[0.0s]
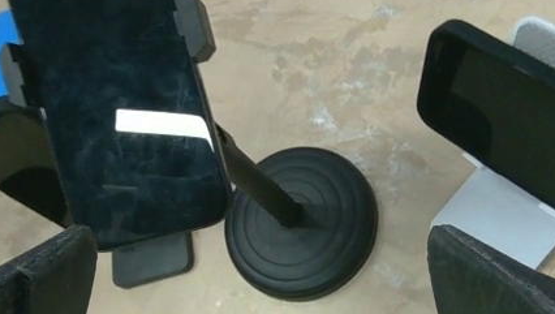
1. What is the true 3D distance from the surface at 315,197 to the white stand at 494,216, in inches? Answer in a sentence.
The Euclidean distance from the surface at 315,197 to the white stand at 494,216 measures 4.6 inches.
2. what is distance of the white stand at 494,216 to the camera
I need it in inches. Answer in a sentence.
The distance between the lens and the white stand at 494,216 is 14.0 inches.
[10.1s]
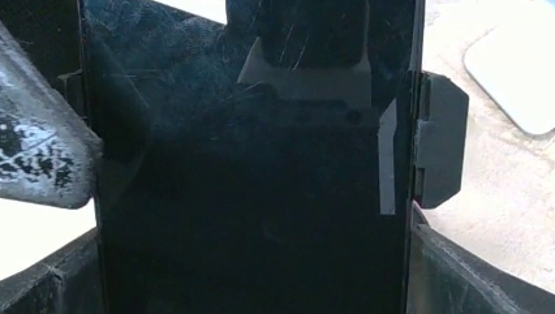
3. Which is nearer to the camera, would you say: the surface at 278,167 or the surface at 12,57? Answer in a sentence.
Out of the surface at 278,167 and the surface at 12,57, closest to the camera is the surface at 12,57.
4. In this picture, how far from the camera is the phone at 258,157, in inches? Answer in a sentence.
The estimated depth of the phone at 258,157 from the camera is 4.7 inches.
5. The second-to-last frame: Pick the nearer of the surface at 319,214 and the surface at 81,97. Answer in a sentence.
Of the surface at 81,97 and the surface at 319,214, the one nearer the lens is the surface at 81,97.
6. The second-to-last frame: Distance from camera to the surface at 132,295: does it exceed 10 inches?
Yes
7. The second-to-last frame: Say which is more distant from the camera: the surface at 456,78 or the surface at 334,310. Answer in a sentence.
Of the surface at 456,78 and the surface at 334,310, the one with the larger depth is the surface at 334,310.
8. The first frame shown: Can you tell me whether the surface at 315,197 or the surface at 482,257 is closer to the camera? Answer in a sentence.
Between the surface at 315,197 and the surface at 482,257, the lens is nearest to the surface at 482,257.
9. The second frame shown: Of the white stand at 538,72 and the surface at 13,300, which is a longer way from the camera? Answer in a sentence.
In terms of distance to the camera, between the white stand at 538,72 and the surface at 13,300 the larger belongs to the white stand at 538,72.
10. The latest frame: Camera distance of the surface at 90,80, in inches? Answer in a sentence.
The z-distance from the camera to the surface at 90,80 is 4.6 inches.
